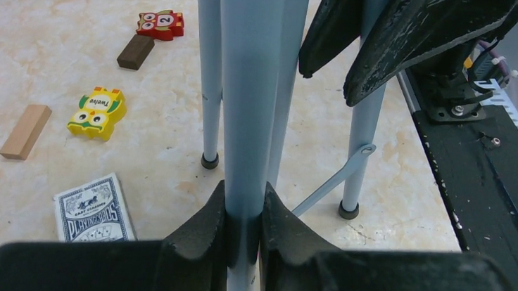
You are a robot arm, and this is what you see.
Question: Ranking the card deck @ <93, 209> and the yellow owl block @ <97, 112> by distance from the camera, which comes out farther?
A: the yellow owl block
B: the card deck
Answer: A

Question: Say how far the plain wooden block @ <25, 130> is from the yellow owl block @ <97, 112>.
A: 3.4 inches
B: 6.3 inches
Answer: A

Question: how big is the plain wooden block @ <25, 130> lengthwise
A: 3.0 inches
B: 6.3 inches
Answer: A

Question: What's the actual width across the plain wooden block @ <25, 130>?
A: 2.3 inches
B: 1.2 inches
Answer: B

